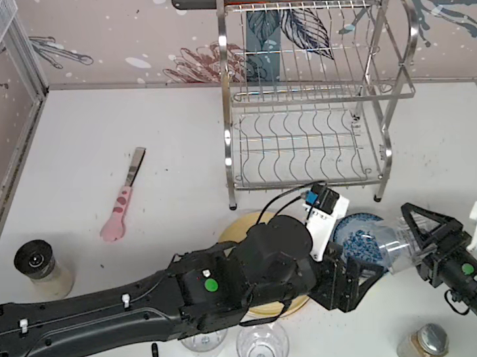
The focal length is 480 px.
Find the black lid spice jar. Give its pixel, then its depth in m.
(35, 258), 0.812 m
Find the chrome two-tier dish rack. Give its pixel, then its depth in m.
(313, 106), 1.119 m
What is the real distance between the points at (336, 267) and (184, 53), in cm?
77.0
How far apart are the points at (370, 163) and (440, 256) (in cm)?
35.1
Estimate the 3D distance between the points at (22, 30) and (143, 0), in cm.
30.7
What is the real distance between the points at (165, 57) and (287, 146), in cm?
40.9
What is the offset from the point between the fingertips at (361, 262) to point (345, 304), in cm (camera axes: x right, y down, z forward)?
-4.1, 3.0, -8.3
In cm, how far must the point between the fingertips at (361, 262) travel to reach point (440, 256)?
10.8
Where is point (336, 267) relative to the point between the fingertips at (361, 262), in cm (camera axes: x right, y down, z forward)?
-5.5, -2.1, -9.5
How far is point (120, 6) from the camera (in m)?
1.10
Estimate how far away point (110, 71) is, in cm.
125.1
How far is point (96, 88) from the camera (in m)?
1.26
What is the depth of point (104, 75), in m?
1.25
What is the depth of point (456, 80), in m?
1.28
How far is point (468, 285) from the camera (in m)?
0.66
